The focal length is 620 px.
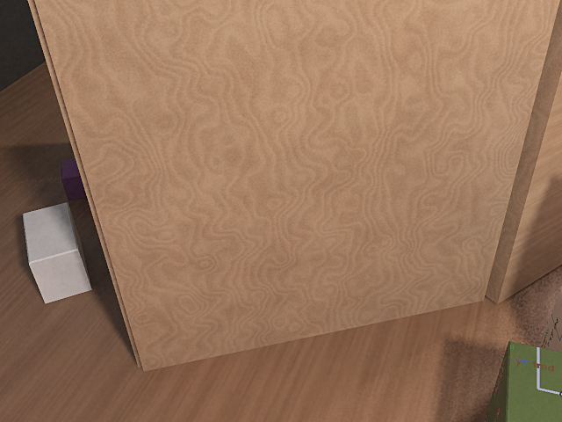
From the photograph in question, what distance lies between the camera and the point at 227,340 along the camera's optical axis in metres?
0.437

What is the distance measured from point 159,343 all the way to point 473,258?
0.230 metres

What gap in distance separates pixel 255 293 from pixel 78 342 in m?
0.148

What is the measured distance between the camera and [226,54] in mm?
303

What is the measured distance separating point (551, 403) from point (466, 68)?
7.20 inches

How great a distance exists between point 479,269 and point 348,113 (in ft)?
0.597

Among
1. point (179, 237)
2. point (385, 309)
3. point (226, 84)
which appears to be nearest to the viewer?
point (226, 84)

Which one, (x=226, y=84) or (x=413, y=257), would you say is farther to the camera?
(x=413, y=257)

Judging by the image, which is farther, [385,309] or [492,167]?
[385,309]

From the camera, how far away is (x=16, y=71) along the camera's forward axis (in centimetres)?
78.6

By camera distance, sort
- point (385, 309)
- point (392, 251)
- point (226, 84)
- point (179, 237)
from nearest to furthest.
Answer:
point (226, 84)
point (179, 237)
point (392, 251)
point (385, 309)

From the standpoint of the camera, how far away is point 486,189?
40.2 cm

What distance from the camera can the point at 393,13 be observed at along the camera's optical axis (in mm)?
310

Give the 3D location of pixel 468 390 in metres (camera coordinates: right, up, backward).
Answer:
(0.126, -0.121, -0.415)

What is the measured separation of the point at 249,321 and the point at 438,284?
14.1 centimetres

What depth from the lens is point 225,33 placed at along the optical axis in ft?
0.973

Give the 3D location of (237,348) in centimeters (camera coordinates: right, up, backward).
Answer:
(-3.1, -9.9, -44.5)

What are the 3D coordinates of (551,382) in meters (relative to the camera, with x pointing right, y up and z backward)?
(0.143, -0.091, -0.326)

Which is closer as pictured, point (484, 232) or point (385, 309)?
point (484, 232)

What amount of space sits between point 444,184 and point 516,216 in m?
0.065

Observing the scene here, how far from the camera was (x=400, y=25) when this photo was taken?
1.034 feet

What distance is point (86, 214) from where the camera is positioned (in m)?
0.576

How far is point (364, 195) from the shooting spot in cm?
38.1
